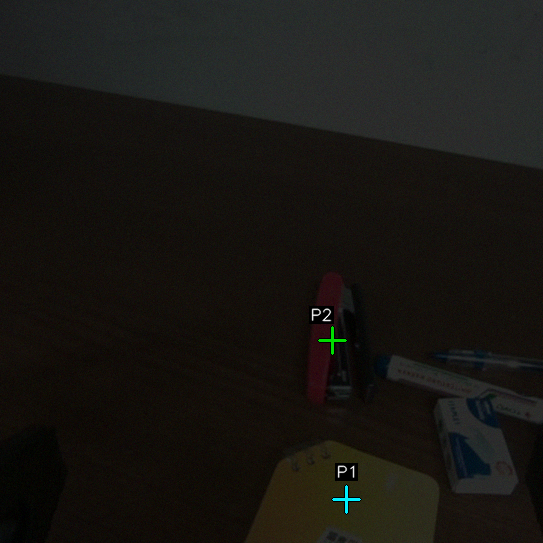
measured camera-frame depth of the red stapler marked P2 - 310mm
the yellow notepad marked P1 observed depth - 234mm
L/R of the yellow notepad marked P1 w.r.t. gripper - right
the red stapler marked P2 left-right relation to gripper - right
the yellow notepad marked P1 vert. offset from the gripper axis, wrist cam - down by 126mm
